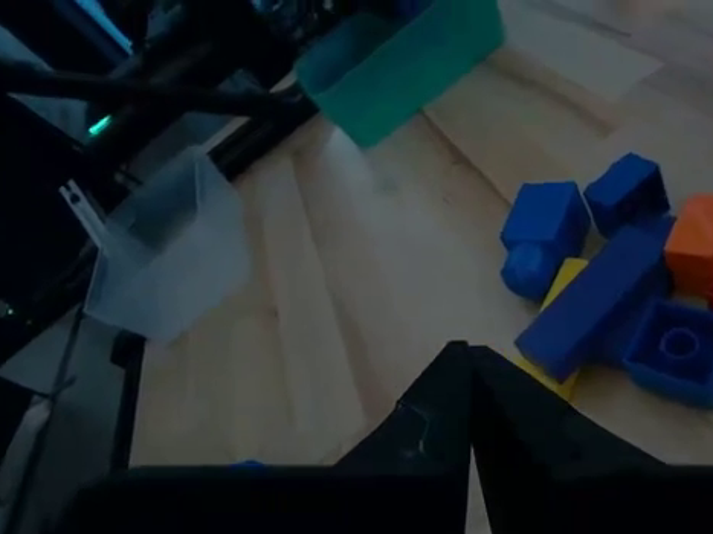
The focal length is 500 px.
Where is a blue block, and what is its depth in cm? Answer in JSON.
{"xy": [681, 357], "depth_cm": 18.4}
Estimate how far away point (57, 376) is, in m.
2.676
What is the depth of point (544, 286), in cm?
24.6
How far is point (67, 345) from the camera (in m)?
2.804
